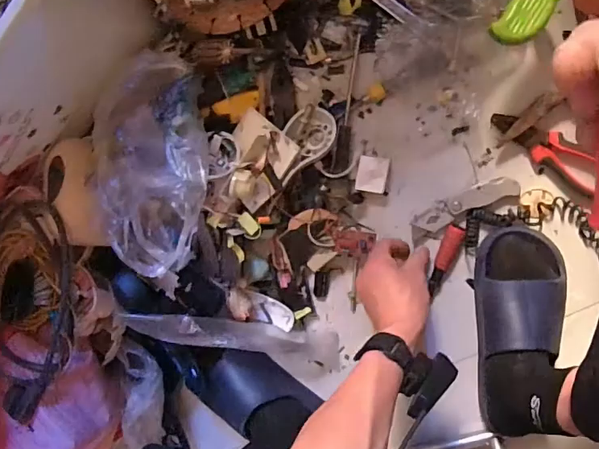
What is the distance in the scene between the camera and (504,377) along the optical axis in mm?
503

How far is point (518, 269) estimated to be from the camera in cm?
52.8

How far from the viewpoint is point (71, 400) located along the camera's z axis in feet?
1.814

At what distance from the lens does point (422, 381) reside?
44.1cm

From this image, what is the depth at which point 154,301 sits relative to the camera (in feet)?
2.083

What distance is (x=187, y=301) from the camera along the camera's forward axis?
0.634 metres

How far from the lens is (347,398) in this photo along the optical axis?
1.319 ft

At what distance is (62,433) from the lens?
0.511 meters

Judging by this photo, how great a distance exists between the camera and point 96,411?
1.888 feet
